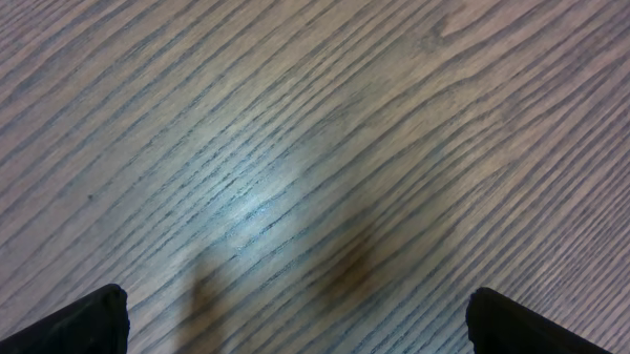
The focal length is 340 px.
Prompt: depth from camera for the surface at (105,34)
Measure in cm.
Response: 15.8 centimeters

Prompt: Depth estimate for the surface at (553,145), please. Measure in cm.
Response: 15.7 centimeters

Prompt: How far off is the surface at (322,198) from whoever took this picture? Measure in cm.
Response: 15.0 centimeters

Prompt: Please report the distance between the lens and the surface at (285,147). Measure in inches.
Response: 6.0 inches

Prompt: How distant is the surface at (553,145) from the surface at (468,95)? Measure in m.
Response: 0.044 meters

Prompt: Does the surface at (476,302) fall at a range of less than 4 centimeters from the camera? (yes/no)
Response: no

